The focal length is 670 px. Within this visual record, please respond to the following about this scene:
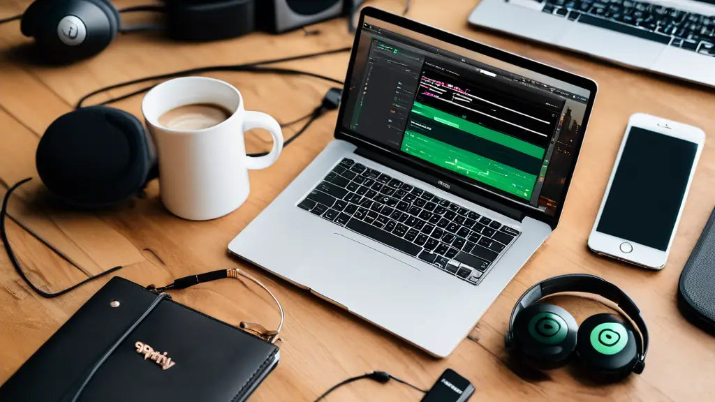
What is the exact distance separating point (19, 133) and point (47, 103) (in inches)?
2.8

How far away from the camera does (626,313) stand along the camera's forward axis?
772 mm

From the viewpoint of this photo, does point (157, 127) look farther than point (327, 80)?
No

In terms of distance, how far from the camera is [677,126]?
3.18 ft

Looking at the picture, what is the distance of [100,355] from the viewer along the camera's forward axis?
69cm

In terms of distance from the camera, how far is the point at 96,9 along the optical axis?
107cm

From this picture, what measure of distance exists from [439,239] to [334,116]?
0.30 m

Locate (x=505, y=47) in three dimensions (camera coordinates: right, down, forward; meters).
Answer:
(0.26, -0.27, 1.17)

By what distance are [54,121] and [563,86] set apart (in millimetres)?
635

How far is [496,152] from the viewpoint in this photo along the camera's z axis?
33.4 inches

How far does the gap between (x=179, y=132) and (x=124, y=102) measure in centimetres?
32

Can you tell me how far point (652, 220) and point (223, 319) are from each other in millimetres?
552

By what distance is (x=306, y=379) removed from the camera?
723 mm

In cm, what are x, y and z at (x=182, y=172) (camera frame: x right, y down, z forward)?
(-21, -4, 82)

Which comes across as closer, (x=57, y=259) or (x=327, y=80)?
(x=57, y=259)

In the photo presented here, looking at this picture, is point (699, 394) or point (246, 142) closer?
point (699, 394)

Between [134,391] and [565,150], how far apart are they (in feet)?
1.81

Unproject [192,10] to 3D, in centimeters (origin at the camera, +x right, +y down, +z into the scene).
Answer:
(-27, -31, 111)

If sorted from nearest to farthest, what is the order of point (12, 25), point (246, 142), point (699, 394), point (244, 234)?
1. point (699, 394)
2. point (244, 234)
3. point (246, 142)
4. point (12, 25)

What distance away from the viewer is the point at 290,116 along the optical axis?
104 cm

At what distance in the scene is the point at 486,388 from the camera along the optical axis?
2.36ft

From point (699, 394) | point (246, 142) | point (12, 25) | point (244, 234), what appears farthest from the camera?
point (12, 25)

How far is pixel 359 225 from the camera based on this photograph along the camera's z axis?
855 millimetres
